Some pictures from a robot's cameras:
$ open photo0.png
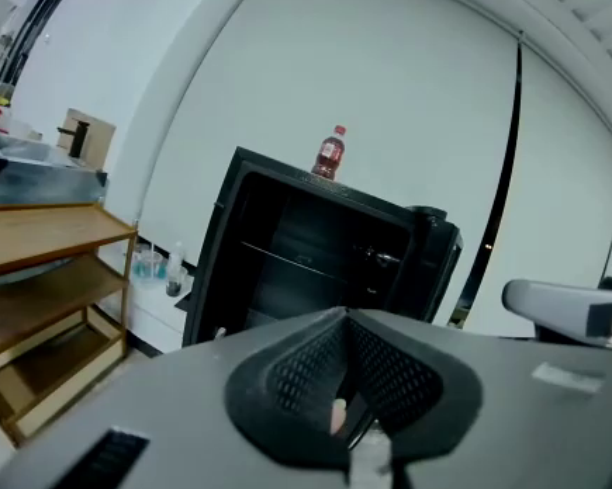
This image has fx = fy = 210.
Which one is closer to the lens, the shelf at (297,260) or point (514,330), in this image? The shelf at (297,260).
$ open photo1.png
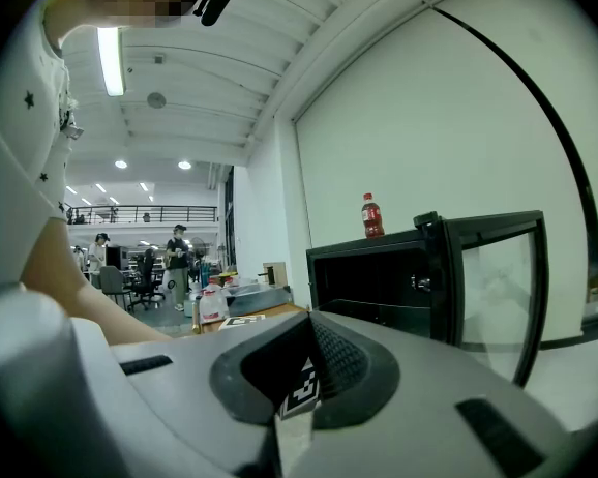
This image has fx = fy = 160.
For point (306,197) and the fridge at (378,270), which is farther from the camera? Point (306,197).
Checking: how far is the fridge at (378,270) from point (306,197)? 1048 mm.
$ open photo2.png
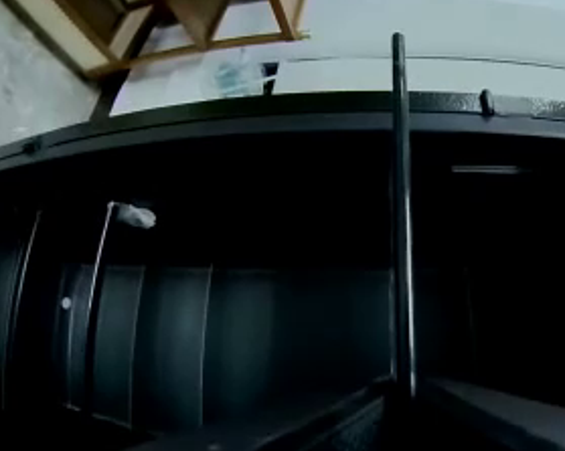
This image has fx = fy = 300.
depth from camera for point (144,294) 539 mm.
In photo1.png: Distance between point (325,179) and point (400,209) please 684 mm.
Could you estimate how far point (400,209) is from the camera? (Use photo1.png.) 745 mm.
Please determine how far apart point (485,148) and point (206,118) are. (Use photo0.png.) 1446 mm.
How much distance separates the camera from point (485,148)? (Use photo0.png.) 781 mm.
